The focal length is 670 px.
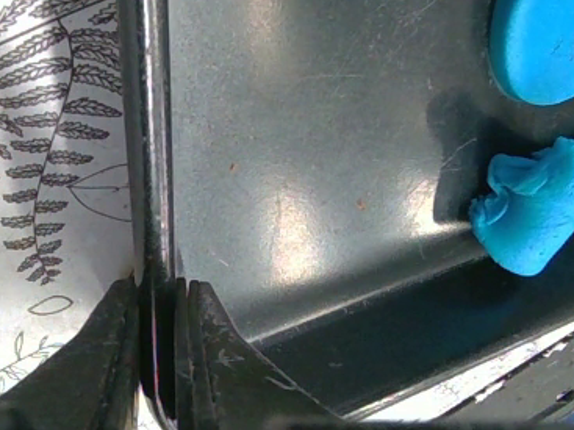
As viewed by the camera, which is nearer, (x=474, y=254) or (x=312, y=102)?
(x=312, y=102)

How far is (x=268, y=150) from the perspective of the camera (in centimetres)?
14.9

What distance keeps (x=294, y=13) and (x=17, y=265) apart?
0.245 feet

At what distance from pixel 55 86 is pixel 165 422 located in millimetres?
69

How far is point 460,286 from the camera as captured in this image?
21.1cm

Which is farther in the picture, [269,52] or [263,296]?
[263,296]

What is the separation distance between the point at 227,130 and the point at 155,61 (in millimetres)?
28

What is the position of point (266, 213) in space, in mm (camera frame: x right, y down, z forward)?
(-5, 0, 158)

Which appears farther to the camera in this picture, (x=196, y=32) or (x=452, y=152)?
(x=452, y=152)

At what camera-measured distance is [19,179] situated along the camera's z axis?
11.9 cm

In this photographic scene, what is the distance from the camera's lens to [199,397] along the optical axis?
81mm

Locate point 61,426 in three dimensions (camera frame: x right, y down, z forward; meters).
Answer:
(-0.024, 0.022, 0.068)

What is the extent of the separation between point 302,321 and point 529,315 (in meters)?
0.071

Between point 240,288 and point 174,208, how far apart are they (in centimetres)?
3.3

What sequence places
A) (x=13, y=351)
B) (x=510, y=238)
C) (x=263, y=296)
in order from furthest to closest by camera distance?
(x=510, y=238)
(x=263, y=296)
(x=13, y=351)

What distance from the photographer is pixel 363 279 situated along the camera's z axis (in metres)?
0.193

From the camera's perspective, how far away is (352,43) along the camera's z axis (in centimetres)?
14.9

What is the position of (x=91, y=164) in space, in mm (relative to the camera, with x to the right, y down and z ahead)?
(-38, -10, 127)

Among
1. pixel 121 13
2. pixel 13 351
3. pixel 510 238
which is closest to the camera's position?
pixel 121 13

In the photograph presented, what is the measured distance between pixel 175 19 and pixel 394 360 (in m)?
0.112

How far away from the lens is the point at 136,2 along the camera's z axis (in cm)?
10.9

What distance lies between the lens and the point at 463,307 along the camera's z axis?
0.679 feet

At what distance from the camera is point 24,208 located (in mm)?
122
